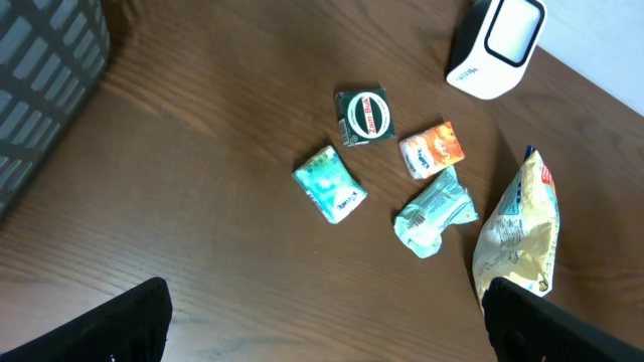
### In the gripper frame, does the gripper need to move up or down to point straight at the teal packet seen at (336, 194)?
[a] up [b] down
b

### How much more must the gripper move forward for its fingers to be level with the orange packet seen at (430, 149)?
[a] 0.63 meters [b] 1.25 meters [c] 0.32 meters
c

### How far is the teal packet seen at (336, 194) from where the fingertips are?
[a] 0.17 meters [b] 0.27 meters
b

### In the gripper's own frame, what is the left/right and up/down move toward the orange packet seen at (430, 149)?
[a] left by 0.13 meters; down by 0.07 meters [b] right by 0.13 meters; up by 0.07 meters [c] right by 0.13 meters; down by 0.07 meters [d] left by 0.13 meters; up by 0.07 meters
c

